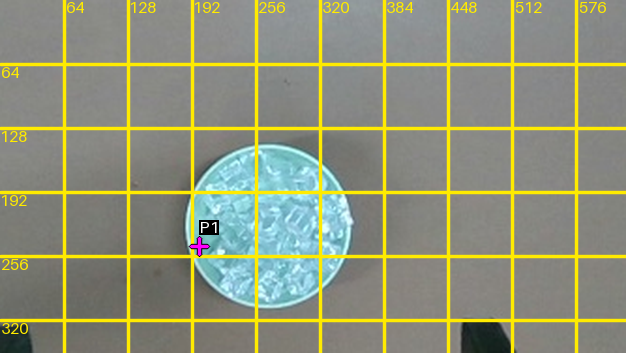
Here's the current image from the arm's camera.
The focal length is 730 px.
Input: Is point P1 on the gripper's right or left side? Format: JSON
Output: {"value": "left"}
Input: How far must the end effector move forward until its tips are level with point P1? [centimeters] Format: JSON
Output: {"value_cm": 41.9}
